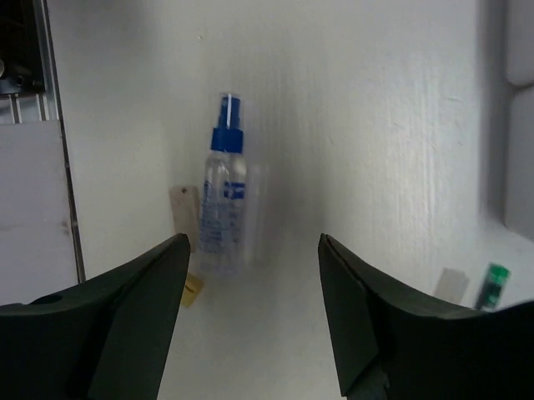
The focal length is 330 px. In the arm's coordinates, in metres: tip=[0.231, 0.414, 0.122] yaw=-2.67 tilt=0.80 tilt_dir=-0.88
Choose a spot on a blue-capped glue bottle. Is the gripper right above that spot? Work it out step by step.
Blue-capped glue bottle: at (224, 200)
Spot straight below the gripper: (287, 212)
Gap right in the image ≈ -0.044 m
Gap up in the image ≈ 0.009 m
Image right, in the arm's axes = (cos(yaw), sin(yaw)) = (cos(-2.67), sin(-2.67)) = (-0.891, -0.454)
Image up, in the arm's axes = (-sin(yaw), cos(yaw)) = (0.454, -0.891)
Move = gap right × image right + gap up × image up = -0.044 × (-0.891, -0.454) + 0.009 × (0.454, -0.891) = (0.043, 0.012) m
New position = tip + move = (0.231, 0.414) + (0.043, 0.012) = (0.274, 0.426) m
Length of the move = √(0.043² + 0.012²) = 0.045 m
Lined up (within 0.02 m)? 0.045 ≥ 0.02, so no
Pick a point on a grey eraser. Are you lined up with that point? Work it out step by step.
Grey eraser: at (180, 218)
Spot straight below the gripper: (287, 212)
Gap right in the image ≈ -0.085 m
Gap up in the image ≈ -0.008 m
Image right, in the arm's axes = (cos(yaw), sin(yaw)) = (cos(-2.67), sin(-2.67)) = (-0.891, -0.454)
Image up, in the arm's axes = (-sin(yaw), cos(yaw)) = (0.454, -0.891)
Move = gap right × image right + gap up × image up = -0.085 × (-0.891, -0.454) + (-0.008) × (0.454, -0.891) = (0.072, 0.046) m
New position = tip + move = (0.231, 0.414) + (0.072, 0.046) = (0.303, 0.460) m
Length of the move = √(0.072² + 0.046²) = 0.085 m
Lined up (within 0.02 m)? 0.085 ≥ 0.02, so no
